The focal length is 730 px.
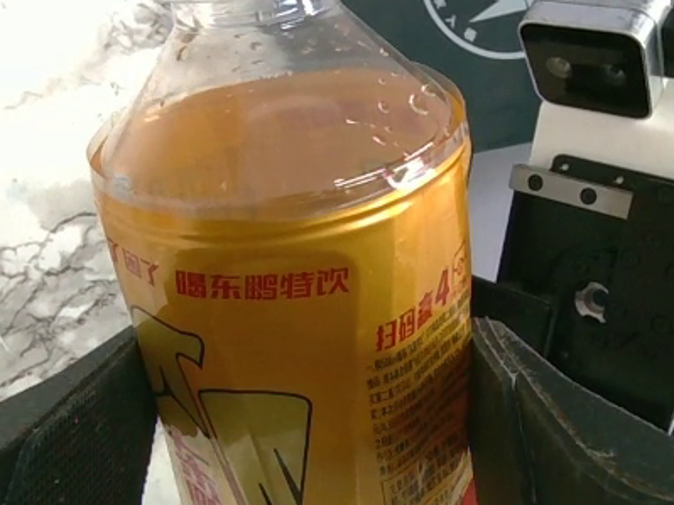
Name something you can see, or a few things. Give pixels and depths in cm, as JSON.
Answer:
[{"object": "plastic bottle", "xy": [301, 269], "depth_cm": 10.4}]

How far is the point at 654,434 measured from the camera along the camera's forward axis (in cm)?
8.8

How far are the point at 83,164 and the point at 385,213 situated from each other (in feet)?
1.035

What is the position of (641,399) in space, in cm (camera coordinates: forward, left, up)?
(23.8, -10.0, -4.8)

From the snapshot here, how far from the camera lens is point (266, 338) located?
109 millimetres

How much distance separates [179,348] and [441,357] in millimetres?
43

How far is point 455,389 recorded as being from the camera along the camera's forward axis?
13.3 cm

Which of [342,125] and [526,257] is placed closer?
[342,125]

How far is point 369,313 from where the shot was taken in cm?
11.0

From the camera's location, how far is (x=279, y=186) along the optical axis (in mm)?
102

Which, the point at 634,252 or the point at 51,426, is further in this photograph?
the point at 634,252

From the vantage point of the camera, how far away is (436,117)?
11.4 cm

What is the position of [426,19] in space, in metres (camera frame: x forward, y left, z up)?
(0.548, -0.068, 0.176)

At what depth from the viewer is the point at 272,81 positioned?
11.0cm

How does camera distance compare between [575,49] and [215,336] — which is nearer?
[215,336]

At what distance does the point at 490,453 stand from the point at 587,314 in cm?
15.0

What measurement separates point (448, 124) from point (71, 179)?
0.301 metres

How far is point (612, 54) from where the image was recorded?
22.2cm
